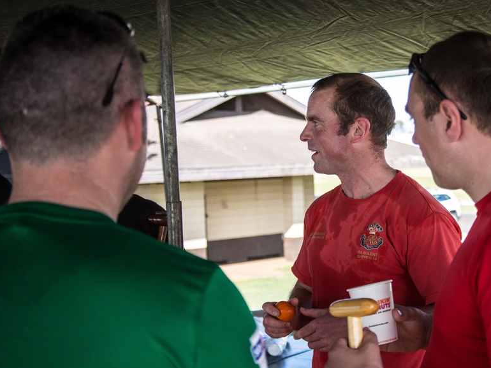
how far away is the white paper cup from the camera in this shot
Give it in centimetres.
=> 156.6 centimetres
how far away is the black sunglasses on head at (120,62) from the camera in this shot
Give it in centimetres.
=> 113.9 centimetres
how far away is point (16,292) from the camera in this shot
Give it in centimetres.
=> 108.7 centimetres
how far away is point (47,123) from the camera in this shot
Give it in centimetres.
=> 111.1 centimetres
how far away is point (85,25) from the camera in this shot
Give it in centimetres.
=> 113.4 centimetres
how far away is point (48,146) from the camera in this shot
Give it in centimetres.
=> 111.7 centimetres
I need the actual distance from the black sunglasses on head at (120,62) to the white paper cup at (382,314), not the on-screen one. Give it in centimetres.
=> 69.0 centimetres
